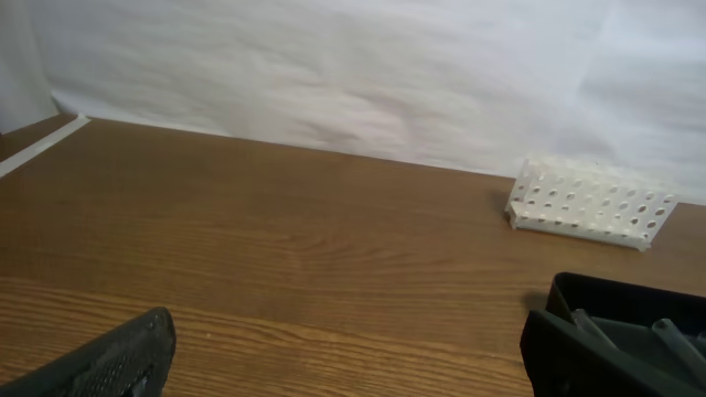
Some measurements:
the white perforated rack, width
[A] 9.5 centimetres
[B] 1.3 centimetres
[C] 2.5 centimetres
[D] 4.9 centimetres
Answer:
[A]
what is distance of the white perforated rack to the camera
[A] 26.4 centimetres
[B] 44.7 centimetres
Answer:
[B]
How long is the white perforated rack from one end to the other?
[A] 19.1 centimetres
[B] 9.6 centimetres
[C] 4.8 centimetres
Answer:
[A]
